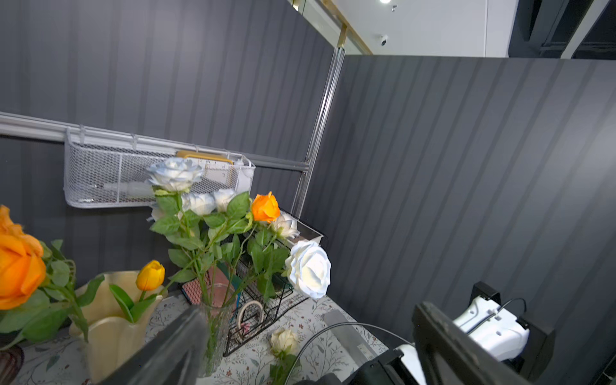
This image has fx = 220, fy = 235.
**So the gripper opens to 8 centimeters. Is the orange rose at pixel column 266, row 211 too wide for it? Yes or no?**
No.

**If you use the cream-yellow vase as a reference, is the orange rose on the left or the right in the photo?**
Right.

**To land on the orange rose, should the cream-yellow vase move up or down on screen?**
Up.

